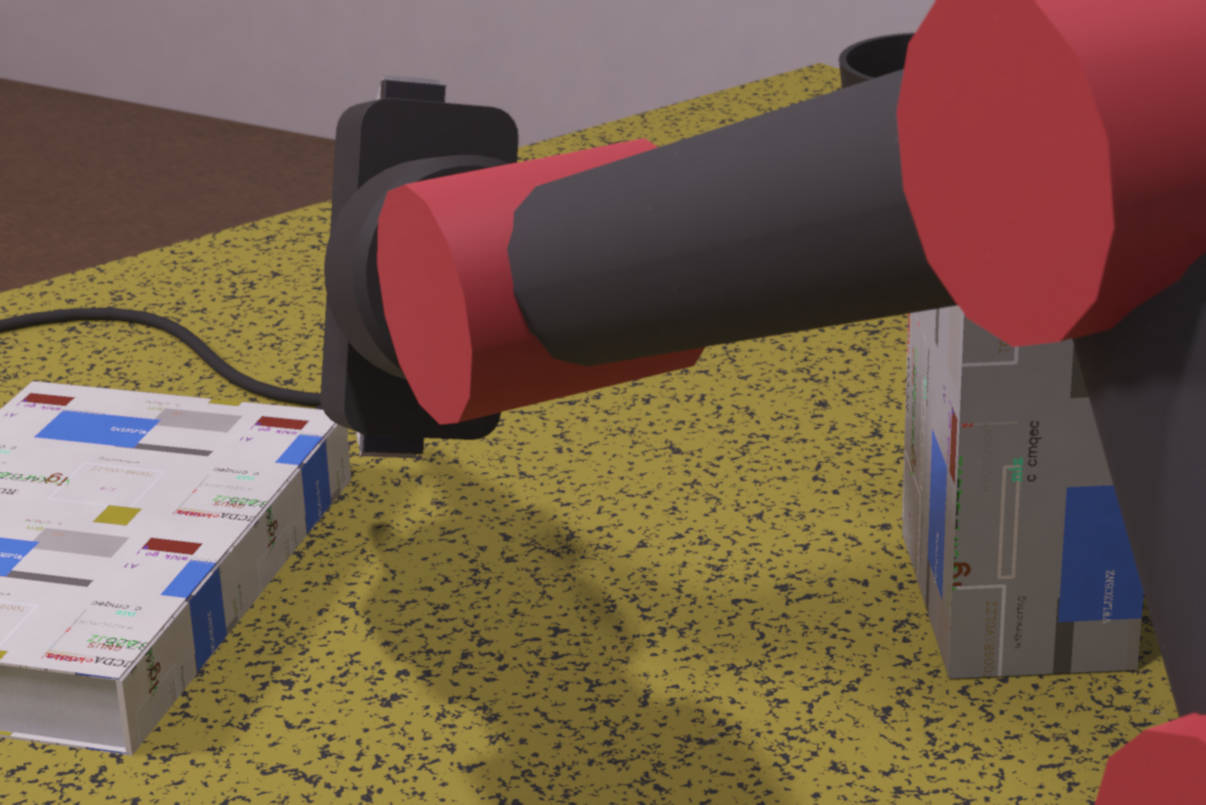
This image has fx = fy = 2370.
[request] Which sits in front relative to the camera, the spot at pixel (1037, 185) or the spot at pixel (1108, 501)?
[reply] spot at pixel (1037, 185)
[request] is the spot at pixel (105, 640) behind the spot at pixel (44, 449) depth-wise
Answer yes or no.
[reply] no
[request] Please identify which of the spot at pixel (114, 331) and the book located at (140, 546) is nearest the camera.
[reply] book located at (140, 546)
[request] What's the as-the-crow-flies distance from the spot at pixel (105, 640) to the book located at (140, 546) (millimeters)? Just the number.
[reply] 59
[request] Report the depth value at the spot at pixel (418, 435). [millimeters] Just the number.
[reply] 716
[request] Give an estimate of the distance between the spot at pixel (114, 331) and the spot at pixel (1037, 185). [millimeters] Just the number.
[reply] 691
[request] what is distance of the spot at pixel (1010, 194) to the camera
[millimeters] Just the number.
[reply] 388
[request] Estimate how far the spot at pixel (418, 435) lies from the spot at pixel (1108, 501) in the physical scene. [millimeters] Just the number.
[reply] 210
